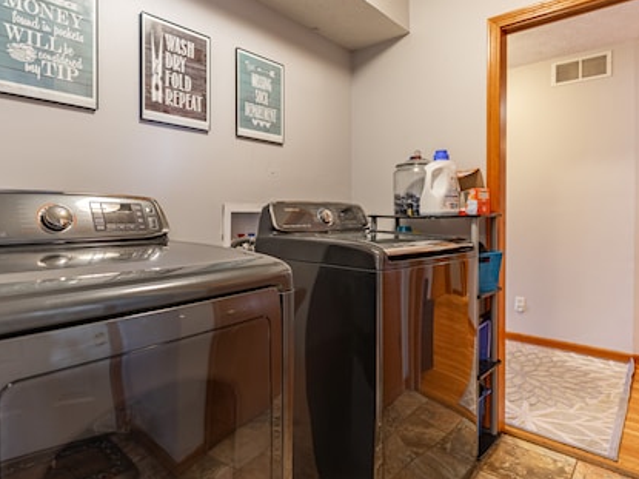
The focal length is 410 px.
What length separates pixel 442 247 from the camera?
153 centimetres

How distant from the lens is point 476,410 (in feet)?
6.05

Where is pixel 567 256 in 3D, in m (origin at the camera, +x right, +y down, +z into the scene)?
(2.16, 0.14, 3.65)

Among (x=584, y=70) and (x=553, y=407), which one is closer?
(x=553, y=407)

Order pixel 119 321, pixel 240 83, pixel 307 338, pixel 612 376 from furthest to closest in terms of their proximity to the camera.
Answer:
pixel 612 376
pixel 240 83
pixel 307 338
pixel 119 321

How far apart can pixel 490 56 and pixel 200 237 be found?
1.71 m

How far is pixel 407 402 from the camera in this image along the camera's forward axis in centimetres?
142

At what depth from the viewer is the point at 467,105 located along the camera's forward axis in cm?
216

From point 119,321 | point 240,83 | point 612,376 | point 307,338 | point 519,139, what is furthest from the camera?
point 519,139

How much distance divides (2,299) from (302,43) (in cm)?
209

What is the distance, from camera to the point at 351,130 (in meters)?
2.60

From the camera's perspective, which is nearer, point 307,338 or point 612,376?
point 307,338

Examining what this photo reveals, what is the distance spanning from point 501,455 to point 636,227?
7.90 feet

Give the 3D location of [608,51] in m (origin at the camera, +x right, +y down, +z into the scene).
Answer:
(2.38, -1.56, 3.35)

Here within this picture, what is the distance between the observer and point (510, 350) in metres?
3.65

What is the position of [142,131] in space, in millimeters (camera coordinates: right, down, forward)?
(-704, -430, 1557)

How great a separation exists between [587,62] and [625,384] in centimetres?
256

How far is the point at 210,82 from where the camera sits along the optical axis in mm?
1765

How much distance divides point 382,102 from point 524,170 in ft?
6.74

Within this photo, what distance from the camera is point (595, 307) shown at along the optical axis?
353 cm

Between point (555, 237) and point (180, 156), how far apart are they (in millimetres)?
3379

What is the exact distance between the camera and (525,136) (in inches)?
150

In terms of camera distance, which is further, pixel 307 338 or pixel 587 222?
pixel 587 222
